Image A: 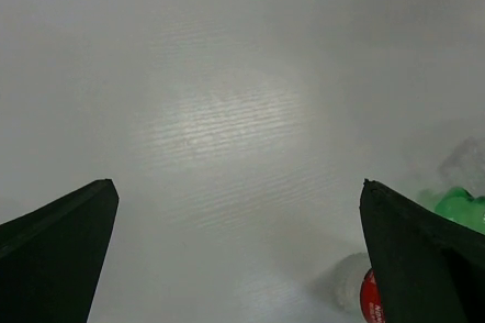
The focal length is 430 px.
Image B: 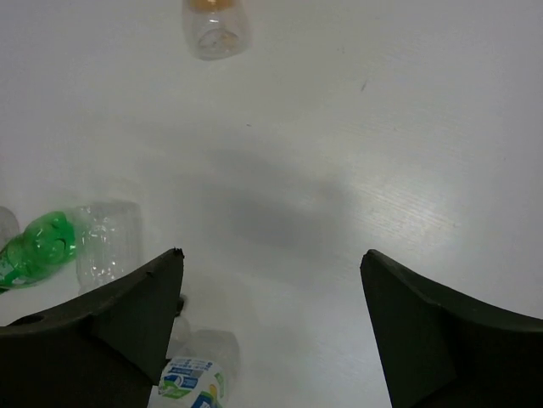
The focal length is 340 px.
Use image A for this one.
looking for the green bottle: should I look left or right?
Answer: right
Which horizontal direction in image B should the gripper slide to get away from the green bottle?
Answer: right
